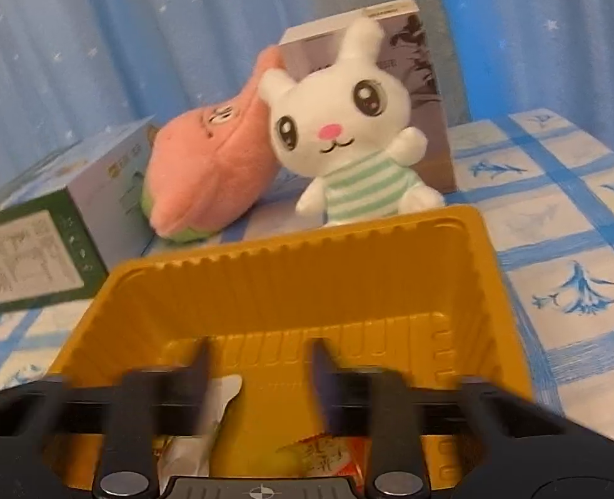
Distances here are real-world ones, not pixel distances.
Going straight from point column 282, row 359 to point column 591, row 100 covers 22.3 inches.
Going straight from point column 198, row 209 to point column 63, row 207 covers 5.5 inches.
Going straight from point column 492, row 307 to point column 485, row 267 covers 1.2 inches.
